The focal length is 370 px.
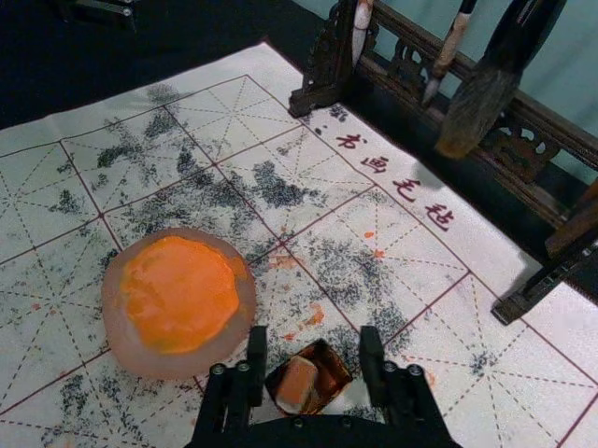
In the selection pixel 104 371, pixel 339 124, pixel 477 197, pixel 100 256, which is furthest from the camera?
pixel 339 124

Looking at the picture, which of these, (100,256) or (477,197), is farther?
(477,197)

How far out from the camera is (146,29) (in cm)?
44.1

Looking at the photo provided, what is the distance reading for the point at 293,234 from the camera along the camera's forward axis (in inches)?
11.04

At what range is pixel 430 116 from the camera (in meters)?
0.283

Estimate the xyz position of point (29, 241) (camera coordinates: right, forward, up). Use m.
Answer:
(-0.193, 0.263, -0.012)

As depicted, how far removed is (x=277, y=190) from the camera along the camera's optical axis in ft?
1.003

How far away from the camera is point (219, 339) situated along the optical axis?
21.7cm

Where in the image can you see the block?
[297, 385]

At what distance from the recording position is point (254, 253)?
0.269 m

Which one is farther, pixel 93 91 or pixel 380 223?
pixel 93 91

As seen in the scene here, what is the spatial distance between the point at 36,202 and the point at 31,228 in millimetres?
25

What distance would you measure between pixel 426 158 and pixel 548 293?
0.151 meters

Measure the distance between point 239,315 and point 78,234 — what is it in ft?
0.465

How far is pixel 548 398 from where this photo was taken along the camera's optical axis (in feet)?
0.725

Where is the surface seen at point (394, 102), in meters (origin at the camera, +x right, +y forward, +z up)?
(0.102, 0.382, 0.127)

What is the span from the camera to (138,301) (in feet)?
0.739

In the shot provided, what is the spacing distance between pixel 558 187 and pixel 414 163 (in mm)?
131
